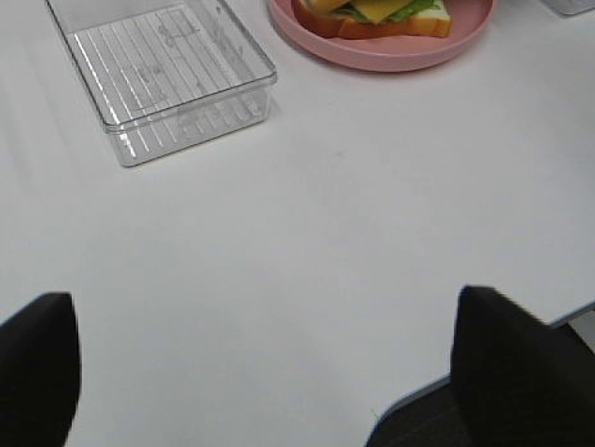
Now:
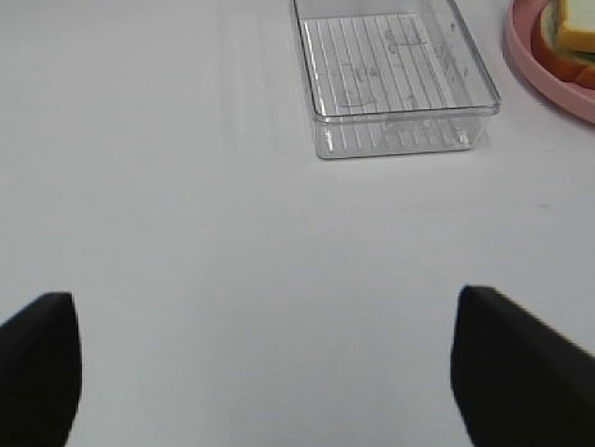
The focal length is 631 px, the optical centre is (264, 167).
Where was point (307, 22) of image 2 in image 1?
[77, 35]
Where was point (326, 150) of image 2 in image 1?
[129, 158]
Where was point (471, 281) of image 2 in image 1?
[294, 241]
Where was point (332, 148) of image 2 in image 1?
[135, 153]
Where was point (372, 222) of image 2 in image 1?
[192, 214]
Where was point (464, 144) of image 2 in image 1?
[258, 116]
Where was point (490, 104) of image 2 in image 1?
[269, 74]
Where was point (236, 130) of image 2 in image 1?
[30, 162]
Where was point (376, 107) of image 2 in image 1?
[167, 102]
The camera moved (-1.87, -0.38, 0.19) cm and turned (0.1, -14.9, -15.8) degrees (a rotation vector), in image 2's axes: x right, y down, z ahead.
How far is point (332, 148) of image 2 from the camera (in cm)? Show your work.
Same point in image 1: (135, 153)
Lens distortion: small
Corrected for the turn = (135, 153) rotated by (-0.1, 14.9, 15.8) degrees = (307, 143)
Parallax in x = 307 - 332 = -25 px
Pixels from centre = 307 - 264 = 43 px
Depth = (focal length * move right - pixels from centre * move ahead) / parallax = (631 * (-1.87) - 43 * 0.19) / (-25) = (-1179.97 - 8.17) / (-25) = -1188.14 / (-25) = 47.5 cm
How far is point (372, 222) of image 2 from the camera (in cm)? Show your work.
Same point in image 1: (192, 214)
Lens distortion: small
Corrected for the turn = (192, 214) rotated by (-0.1, 14.9, 15.8) degrees = (345, 216)
Parallax in x = 345 - 372 = -27 px
Pixels from centre = 345 - 264 = 81 px
Depth = (focal length * move right - pixels from centre * move ahead) / parallax = (631 * (-1.87) - 81 * 0.19) / (-27) = (-1179.97 - 15.39) / (-27) = -1195.36 / (-27) = 44.3 cm
